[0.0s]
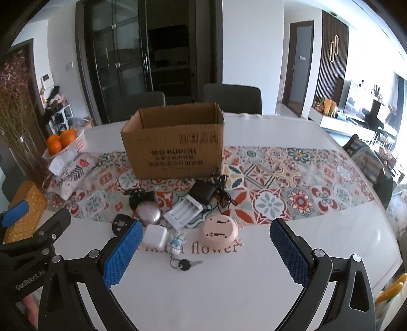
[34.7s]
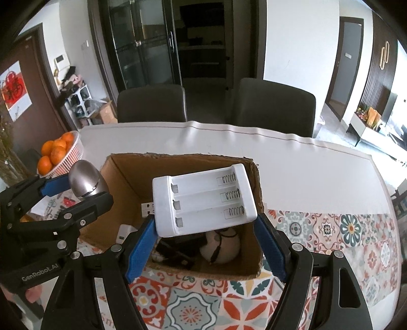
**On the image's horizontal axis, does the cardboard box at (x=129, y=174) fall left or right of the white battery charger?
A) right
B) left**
B) left

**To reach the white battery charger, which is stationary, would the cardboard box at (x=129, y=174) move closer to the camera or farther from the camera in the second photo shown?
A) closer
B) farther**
A) closer

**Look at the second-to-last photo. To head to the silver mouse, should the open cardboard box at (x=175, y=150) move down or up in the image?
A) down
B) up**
A) down

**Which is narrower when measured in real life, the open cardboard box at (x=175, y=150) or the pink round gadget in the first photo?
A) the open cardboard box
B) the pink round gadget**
B) the pink round gadget

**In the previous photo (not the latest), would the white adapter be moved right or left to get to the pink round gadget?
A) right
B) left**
A) right

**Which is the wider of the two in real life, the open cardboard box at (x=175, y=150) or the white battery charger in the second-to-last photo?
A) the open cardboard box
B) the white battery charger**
A) the open cardboard box

